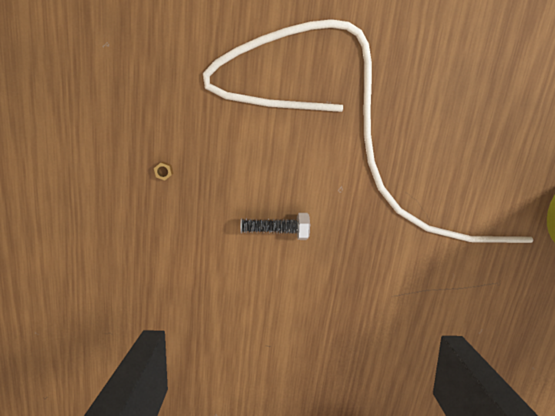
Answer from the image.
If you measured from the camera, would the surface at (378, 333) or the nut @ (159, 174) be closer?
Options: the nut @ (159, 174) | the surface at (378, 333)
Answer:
the nut @ (159, 174)
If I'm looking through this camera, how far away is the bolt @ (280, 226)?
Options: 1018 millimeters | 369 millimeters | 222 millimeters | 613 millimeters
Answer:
222 millimeters
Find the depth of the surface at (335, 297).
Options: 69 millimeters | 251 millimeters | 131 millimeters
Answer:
251 millimeters
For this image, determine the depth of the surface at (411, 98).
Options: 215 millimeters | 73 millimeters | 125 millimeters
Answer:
215 millimeters
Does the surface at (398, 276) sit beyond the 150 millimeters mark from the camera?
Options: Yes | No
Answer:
Yes
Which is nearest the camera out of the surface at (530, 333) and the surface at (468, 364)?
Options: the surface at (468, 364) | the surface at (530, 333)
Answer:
the surface at (468, 364)
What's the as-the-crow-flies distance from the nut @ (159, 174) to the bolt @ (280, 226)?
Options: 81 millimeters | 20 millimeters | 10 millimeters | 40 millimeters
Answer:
81 millimeters
